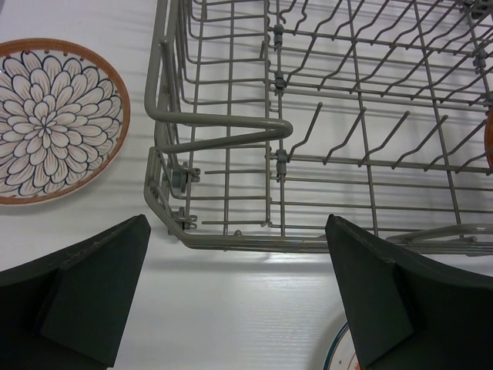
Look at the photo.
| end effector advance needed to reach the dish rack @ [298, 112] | 257 mm. |
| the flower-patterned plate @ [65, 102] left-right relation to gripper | Left. |
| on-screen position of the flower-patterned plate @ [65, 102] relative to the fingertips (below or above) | Above. |
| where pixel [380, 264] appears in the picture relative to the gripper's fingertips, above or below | Below. |
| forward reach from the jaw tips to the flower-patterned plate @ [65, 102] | 241 mm. |
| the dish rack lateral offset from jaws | Right by 76 mm. |
